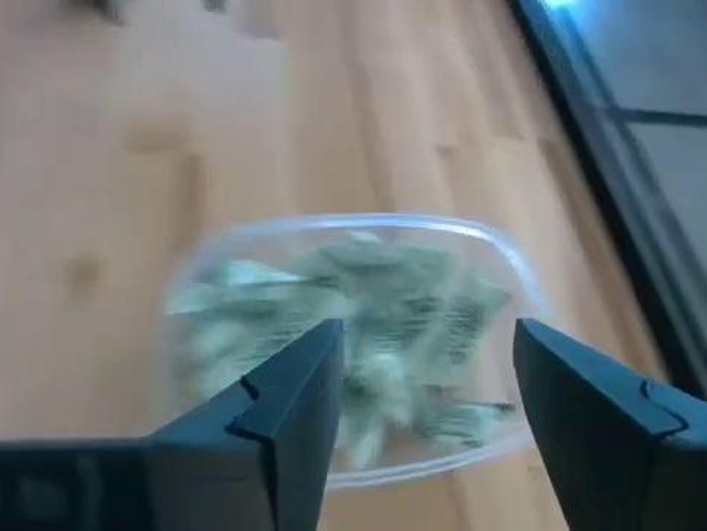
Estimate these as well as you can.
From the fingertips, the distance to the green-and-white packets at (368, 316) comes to 8 cm.
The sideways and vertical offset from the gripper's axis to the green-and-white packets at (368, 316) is 2 cm left and 3 cm down.
